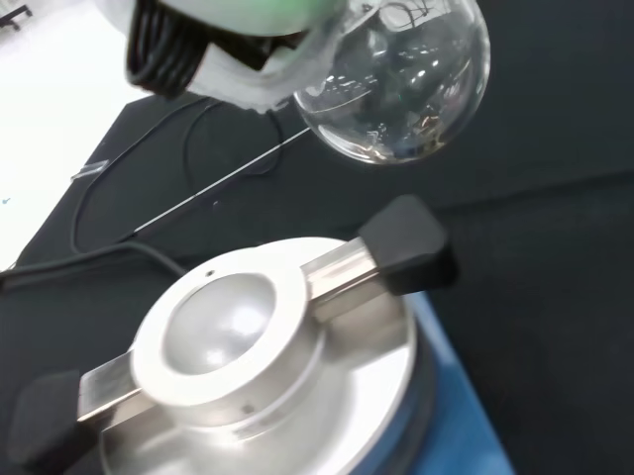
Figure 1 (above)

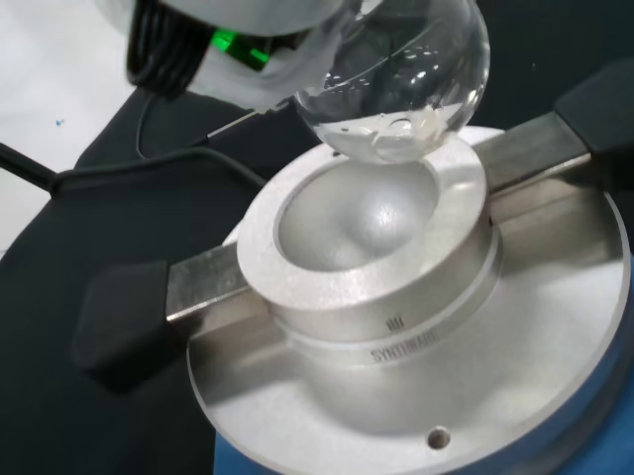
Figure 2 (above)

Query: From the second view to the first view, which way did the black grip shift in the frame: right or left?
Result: right
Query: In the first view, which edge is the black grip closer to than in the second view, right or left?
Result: right
